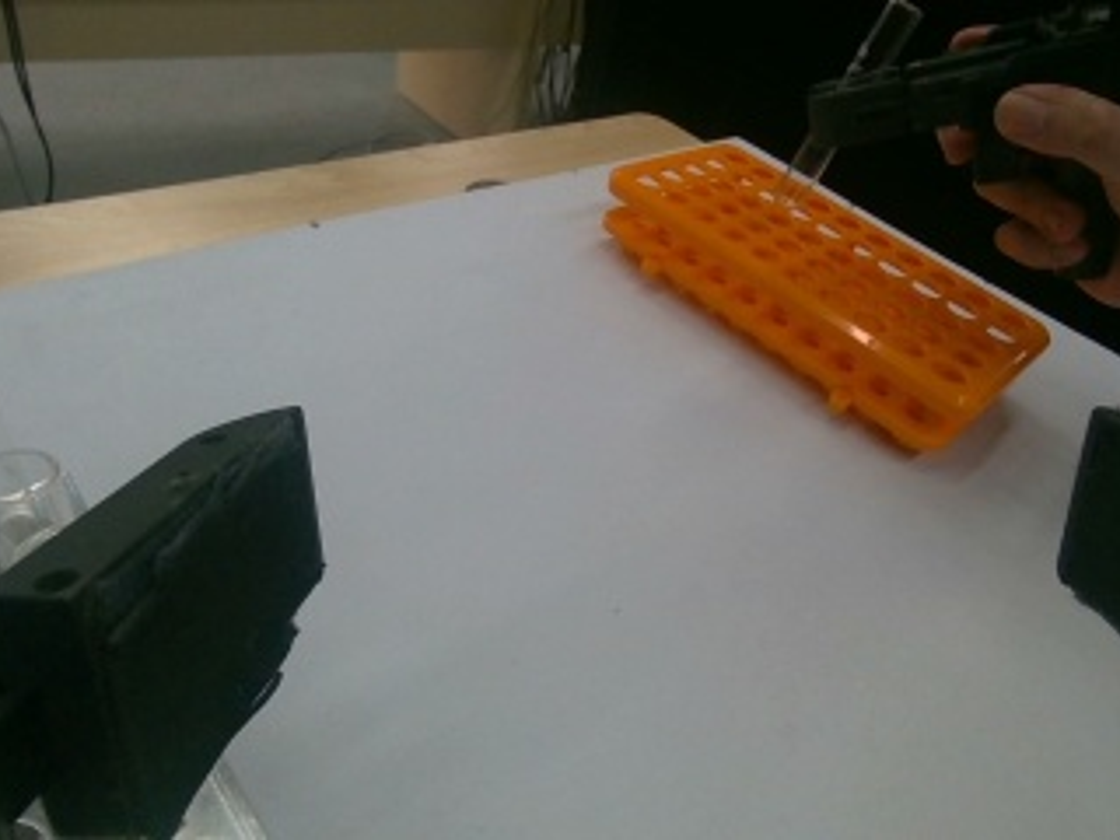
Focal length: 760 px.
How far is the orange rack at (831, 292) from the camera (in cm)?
41.4
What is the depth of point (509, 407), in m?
0.350
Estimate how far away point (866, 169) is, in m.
1.142
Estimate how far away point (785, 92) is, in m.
1.230
